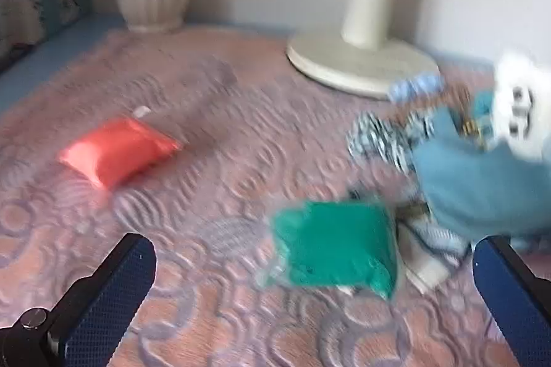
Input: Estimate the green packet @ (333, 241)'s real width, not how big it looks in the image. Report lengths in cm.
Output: 3.9 cm
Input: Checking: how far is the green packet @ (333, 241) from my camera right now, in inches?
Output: 6.0 in
